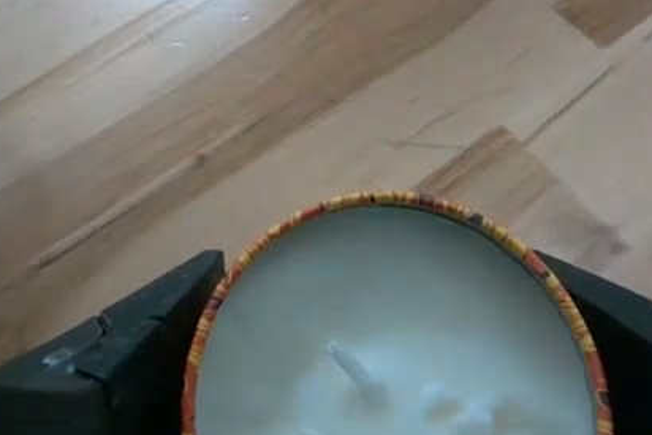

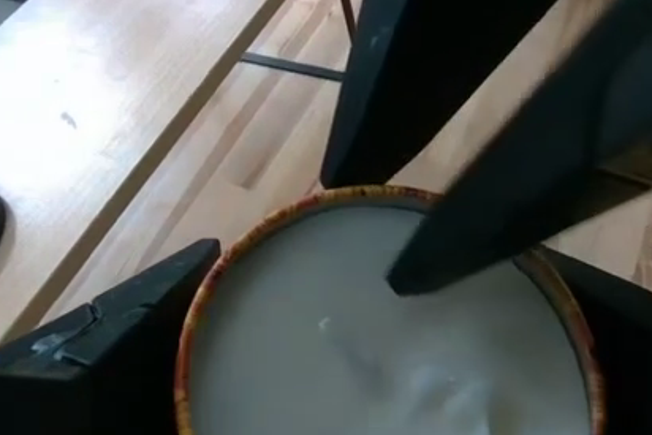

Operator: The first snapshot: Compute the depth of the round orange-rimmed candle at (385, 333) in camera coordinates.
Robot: approx. 8.1cm
